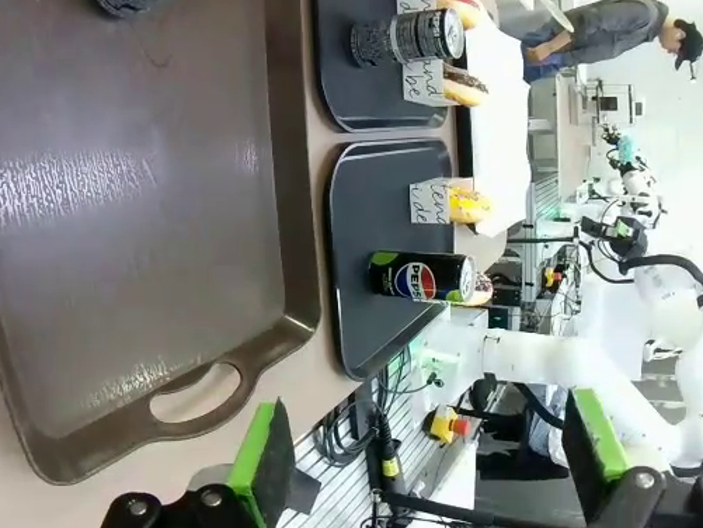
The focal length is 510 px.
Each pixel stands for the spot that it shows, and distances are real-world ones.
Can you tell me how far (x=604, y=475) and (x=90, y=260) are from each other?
0.935ft

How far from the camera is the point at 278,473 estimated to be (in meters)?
0.113

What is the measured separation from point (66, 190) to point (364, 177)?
0.348 metres

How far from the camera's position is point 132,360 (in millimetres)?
309

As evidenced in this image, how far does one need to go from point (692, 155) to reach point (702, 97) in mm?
556

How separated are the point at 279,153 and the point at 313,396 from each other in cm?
24.1

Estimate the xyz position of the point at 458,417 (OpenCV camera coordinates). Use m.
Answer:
(0.307, 0.452, 1.415)

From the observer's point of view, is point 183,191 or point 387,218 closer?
point 183,191

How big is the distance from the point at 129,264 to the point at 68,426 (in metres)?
0.109

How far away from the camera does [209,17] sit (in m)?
0.335

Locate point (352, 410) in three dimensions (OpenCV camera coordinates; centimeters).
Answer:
(0.0, 25.8, 86.6)

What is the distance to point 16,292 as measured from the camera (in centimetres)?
23.6

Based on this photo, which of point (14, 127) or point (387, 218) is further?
point (387, 218)

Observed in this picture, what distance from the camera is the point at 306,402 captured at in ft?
1.597

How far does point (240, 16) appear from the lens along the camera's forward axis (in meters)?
0.362

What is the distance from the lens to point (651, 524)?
78mm

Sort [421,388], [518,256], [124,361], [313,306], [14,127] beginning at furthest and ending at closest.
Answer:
[518,256] → [421,388] → [313,306] → [124,361] → [14,127]

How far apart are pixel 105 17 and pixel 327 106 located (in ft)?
0.821

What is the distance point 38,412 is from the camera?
0.812 ft

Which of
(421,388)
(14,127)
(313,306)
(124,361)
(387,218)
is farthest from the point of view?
(421,388)

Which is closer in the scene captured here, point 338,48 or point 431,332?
point 338,48

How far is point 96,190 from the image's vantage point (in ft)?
0.909

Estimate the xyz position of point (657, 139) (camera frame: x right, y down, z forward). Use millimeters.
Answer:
(2807, -1165, 3996)
